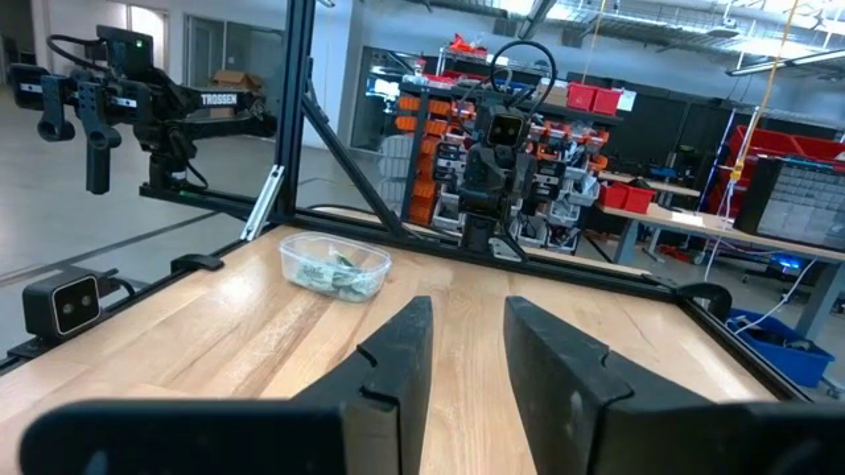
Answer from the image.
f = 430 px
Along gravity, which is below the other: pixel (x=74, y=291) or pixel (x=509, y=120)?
Pixel (x=74, y=291).
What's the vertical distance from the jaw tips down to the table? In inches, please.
~8.1 inches.
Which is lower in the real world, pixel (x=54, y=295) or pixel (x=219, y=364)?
Pixel (x=219, y=364).
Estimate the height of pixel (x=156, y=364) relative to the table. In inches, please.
~0.0 inches.
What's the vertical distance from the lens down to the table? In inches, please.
~10.0 inches.
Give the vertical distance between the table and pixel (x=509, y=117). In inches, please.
~9.8 inches.
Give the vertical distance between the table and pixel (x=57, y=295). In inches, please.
~1.9 inches.
